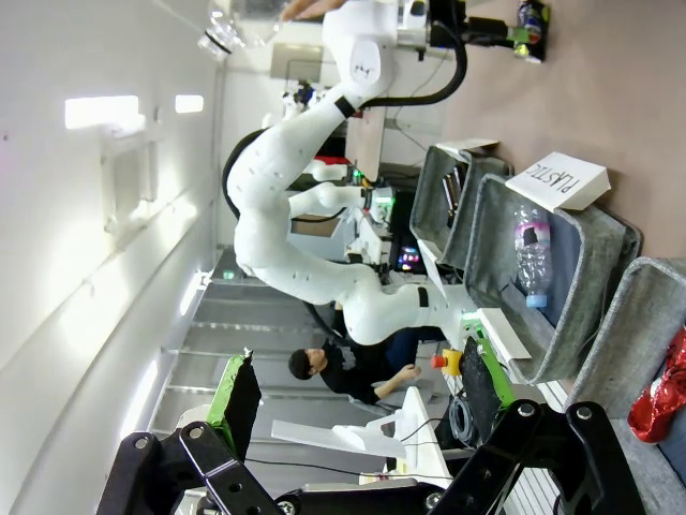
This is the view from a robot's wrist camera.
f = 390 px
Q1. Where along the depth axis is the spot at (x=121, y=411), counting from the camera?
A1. 258 centimeters

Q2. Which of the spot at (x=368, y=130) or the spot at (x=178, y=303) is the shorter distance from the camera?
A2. the spot at (x=368, y=130)

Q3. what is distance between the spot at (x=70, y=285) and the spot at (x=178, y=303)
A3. 229 centimeters

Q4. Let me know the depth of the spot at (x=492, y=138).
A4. 75 centimeters

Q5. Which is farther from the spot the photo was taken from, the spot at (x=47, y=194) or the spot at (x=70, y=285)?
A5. the spot at (x=70, y=285)

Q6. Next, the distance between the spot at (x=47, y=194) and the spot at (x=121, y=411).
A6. 176 centimeters

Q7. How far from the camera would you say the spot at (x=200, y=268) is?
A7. 520 centimeters

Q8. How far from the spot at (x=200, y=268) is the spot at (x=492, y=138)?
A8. 501 centimeters

